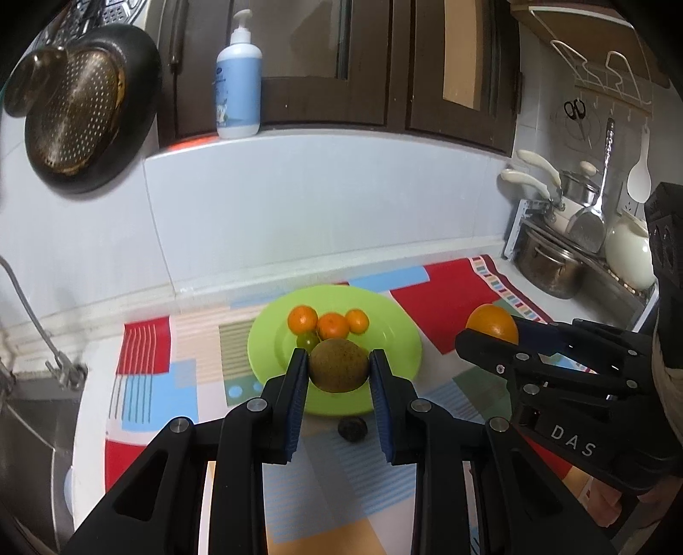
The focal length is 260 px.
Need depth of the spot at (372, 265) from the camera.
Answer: 43.8 cm
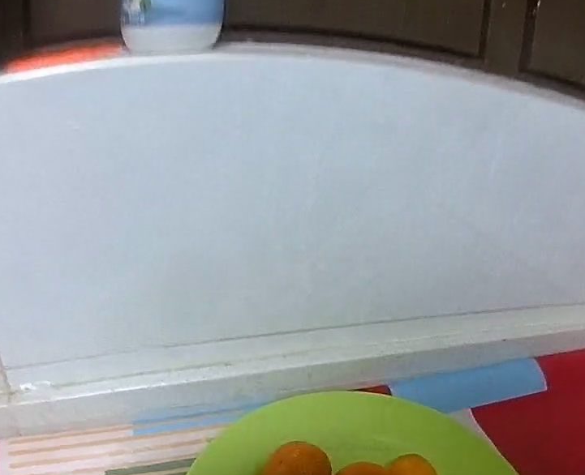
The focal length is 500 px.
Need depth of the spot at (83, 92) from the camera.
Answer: 24.4 cm
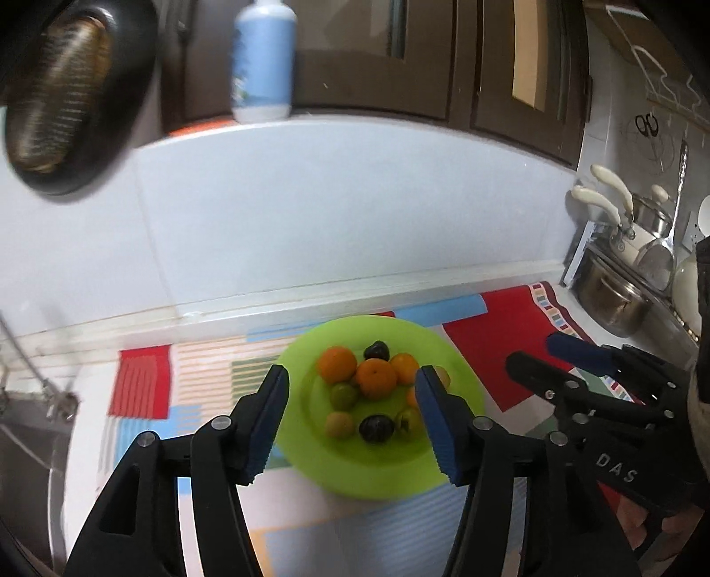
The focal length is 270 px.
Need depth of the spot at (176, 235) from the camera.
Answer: 23.1 cm
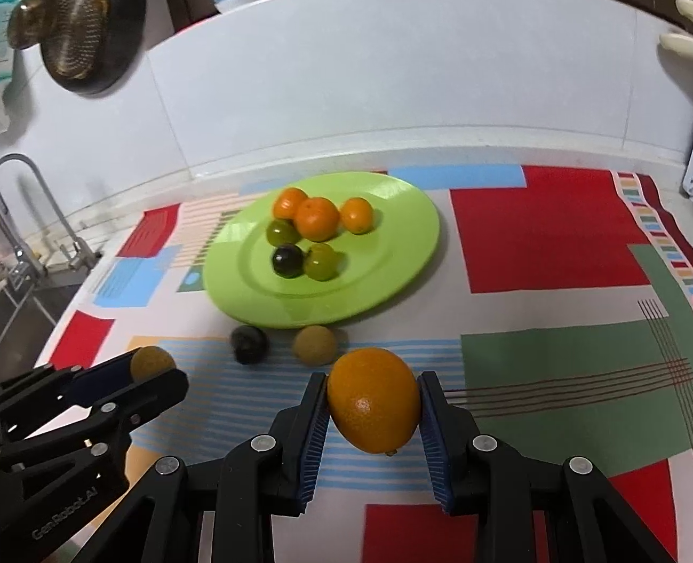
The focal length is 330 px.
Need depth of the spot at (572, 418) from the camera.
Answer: 14.8 cm
